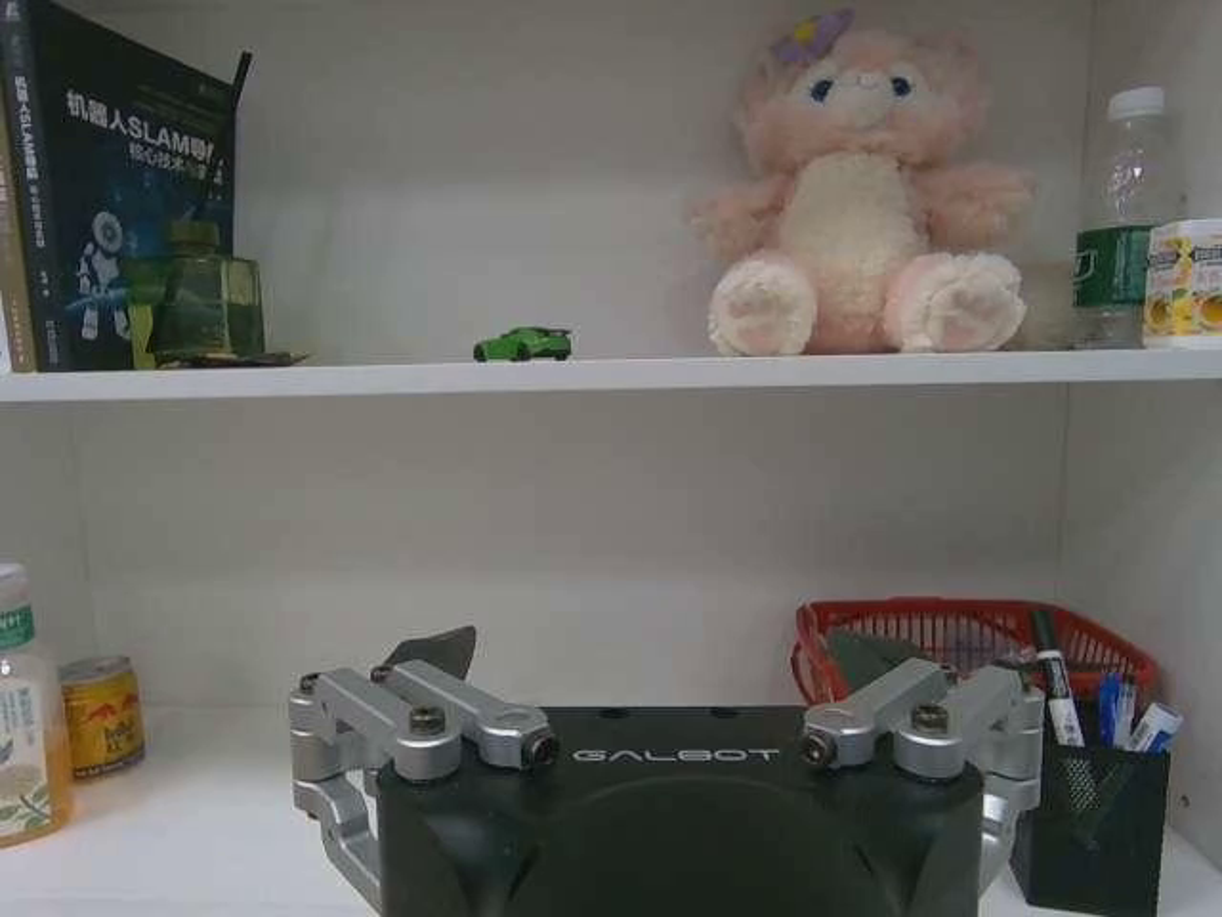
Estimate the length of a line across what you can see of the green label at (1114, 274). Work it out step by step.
Physical size ≈ 5.1 cm
Edges: (1114, 228), (1114, 302)
Apparent size = 302 - 228 = 74 px
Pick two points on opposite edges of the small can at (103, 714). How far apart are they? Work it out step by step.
Physical size ≈ 9.7 cm
Edges: (96, 658), (111, 771)
Apparent size = sqrt((111 - 96)^2 + (771 - 658)^2) = 114 px
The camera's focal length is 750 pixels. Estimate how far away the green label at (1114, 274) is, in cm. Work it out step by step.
Depth = focal length * physical size / apparent size = 750 * 5.1 / 74 = 51.7 cm
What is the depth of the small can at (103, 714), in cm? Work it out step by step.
Depth = focal length * physical size / apparent size = 750 * 9.7 / 114 = 63.8 cm
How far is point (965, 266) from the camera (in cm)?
45.5
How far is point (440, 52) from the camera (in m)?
0.667
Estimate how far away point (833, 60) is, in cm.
55.7
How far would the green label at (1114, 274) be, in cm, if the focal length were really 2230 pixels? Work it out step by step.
Depth = focal length * physical size / apparent size = 2230 * 5.1 / 74 = 153.7 cm
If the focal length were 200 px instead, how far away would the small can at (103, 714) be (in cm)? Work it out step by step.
Depth = focal length * physical size / apparent size = 200 * 9.7 / 114 = 17.0 cm
